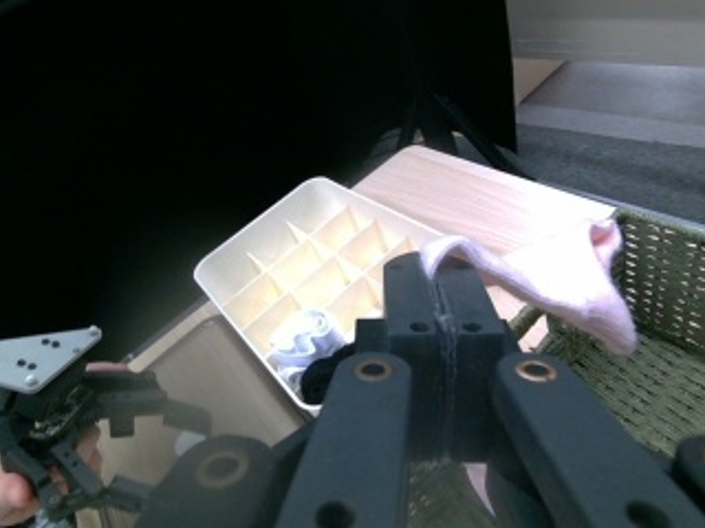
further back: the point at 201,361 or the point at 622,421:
The point at 201,361
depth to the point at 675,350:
0.353 m
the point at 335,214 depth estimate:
0.588 m
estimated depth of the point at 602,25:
1.383 m
